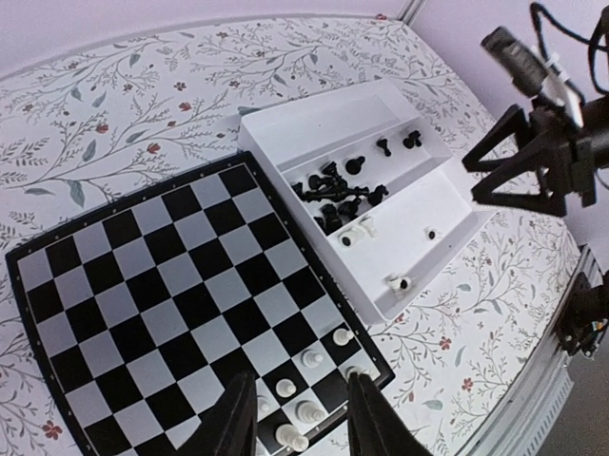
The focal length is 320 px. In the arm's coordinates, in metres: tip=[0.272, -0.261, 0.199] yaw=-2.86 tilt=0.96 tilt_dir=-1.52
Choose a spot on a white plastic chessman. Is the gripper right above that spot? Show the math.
White plastic chessman: at (288, 436)
Going straight down, the gripper lands at: (234, 379)
Error right in the picture ≈ 0.041 m
Error up in the picture ≈ -0.047 m
Picture right, in the arm's axes = (cos(yaw), sin(yaw)) = (cos(-2.86), sin(-2.86)) = (-0.961, -0.278)
Picture up, in the arm's axes = (-sin(yaw), cos(yaw)) = (0.278, -0.961)
Move = error right × picture right + error up × picture up = 0.041 × (-0.961, -0.278) + (-0.047) × (0.278, -0.961) = (-0.052, 0.034) m
New position = tip + move = (0.272, -0.261) + (-0.052, 0.034) = (0.220, -0.227) m
Distance to move = √((-0.052)² + 0.034²) = 0.062 m
Lined up (within 0.02 m)? 0.062 ≥ 0.02, so no
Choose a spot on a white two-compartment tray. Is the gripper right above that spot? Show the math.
White two-compartment tray: at (297, 137)
Going straight down, the gripper lands at: (234, 379)
Error right in the picture ≈ 0.053 m
Error up in the picture ≈ 0.276 m
Picture right, in the arm's axes = (cos(yaw), sin(yaw)) = (cos(-2.86), sin(-2.86)) = (-0.961, -0.278)
Picture up, in the arm's axes = (-sin(yaw), cos(yaw)) = (0.278, -0.961)
Move = error right × picture right + error up × picture up = 0.053 × (-0.961, -0.278) + 0.276 × (0.278, -0.961) = (0.026, -0.280) m
New position = tip + move = (0.272, -0.261) + (0.026, -0.280) = (0.298, -0.541) m
Distance to move = √(0.026² + (-0.280)²) = 0.281 m
Lined up (within 0.02 m)? 0.281 ≥ 0.02, so no
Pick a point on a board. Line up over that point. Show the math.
Board: at (188, 284)
Going straight down, the gripper lands at: (234, 379)
Error right in the picture ≈ -0.046 m
Error up in the picture ≈ 0.078 m
Picture right, in the arm's axes = (cos(yaw), sin(yaw)) = (cos(-2.86), sin(-2.86)) = (-0.961, -0.278)
Picture up, in the arm's axes = (-sin(yaw), cos(yaw)) = (0.278, -0.961)
Move = error right × picture right + error up × picture up = -0.046 × (-0.961, -0.278) + 0.078 × (0.278, -0.961) = (0.066, -0.062) m
New position = tip + move = (0.272, -0.261) + (0.066, -0.062) = (0.338, -0.323) m
Distance to move = √(0.066² + (-0.062)²) = 0.091 m
Lined up before moving (within 0.02 m)? 0.091 ≥ 0.02, so no
